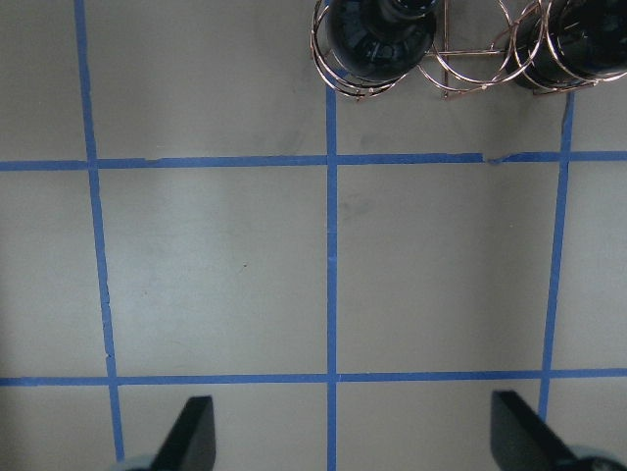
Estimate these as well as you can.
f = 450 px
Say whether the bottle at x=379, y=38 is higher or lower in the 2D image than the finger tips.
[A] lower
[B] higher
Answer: B
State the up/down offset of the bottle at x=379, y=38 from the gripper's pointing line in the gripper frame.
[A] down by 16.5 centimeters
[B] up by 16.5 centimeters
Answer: B
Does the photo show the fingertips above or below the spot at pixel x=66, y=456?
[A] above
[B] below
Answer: A
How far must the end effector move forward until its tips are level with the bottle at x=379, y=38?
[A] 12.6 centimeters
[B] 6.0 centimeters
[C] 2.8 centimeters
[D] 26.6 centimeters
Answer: A
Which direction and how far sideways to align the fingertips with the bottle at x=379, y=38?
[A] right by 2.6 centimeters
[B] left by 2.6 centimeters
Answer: A
